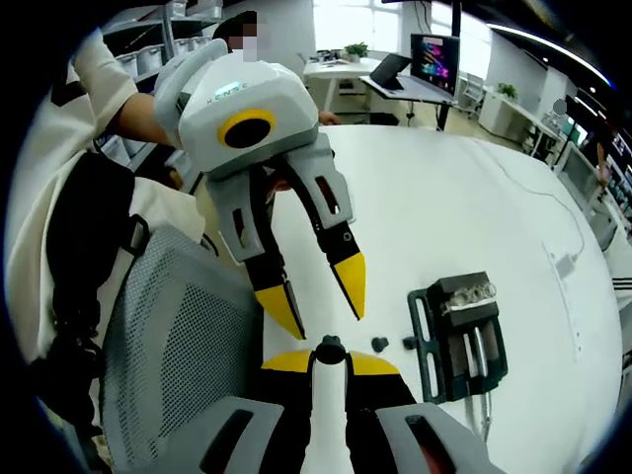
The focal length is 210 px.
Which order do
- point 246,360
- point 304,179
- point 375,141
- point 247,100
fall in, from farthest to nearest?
point 375,141, point 246,360, point 304,179, point 247,100

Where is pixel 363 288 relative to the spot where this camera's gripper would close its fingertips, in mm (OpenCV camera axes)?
(21, -37, 14)

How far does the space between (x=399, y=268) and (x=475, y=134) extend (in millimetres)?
3254

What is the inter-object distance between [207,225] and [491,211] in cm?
149.0

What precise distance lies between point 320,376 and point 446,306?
166 mm

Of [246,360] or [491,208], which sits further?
[491,208]

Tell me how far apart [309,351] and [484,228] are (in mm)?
378

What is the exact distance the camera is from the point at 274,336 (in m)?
0.233

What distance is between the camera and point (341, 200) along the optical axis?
0.130 meters

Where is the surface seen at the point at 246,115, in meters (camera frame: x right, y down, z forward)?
(-0.033, -0.056, 0.068)

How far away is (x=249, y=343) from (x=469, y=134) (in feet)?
10.815

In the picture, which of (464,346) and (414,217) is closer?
(464,346)

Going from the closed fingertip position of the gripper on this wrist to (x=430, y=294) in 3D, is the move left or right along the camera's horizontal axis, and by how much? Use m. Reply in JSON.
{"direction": "right", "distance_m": 0.126}

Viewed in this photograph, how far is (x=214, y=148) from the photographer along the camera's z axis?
0.268ft

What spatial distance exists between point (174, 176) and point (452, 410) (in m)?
1.995

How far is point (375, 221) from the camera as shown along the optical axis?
322 mm

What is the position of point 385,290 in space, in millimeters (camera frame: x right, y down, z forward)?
(75, 50, 260)

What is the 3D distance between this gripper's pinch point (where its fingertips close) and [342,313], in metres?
0.122

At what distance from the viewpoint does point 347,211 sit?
13.1 centimetres

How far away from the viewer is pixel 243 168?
0.120 m

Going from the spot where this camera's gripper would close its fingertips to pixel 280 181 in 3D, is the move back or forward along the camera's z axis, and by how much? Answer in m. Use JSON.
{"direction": "forward", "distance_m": 0.033}

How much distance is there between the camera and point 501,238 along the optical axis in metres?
0.297

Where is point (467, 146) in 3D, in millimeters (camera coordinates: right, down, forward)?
(436, -327, 484)

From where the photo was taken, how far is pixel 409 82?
579 mm

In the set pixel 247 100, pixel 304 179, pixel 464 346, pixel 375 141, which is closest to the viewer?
pixel 247 100

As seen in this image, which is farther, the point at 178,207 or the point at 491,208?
the point at 491,208

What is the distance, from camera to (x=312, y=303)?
255mm
